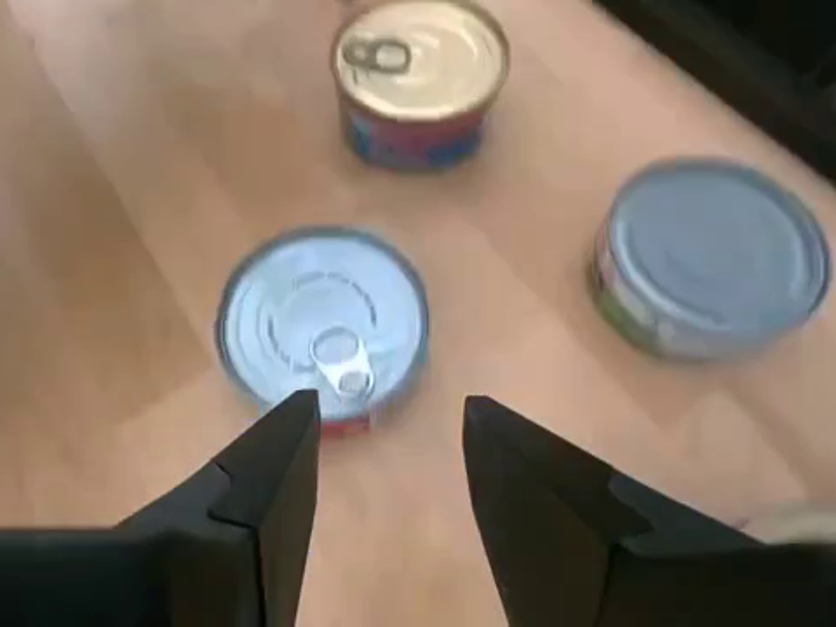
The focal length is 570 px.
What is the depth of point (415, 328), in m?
0.219
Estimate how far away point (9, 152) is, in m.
0.309
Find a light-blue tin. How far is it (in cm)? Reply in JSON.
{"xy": [326, 323], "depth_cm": 22.3}
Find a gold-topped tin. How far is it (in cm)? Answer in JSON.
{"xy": [420, 72], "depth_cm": 26.2}
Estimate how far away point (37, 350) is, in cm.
25.7
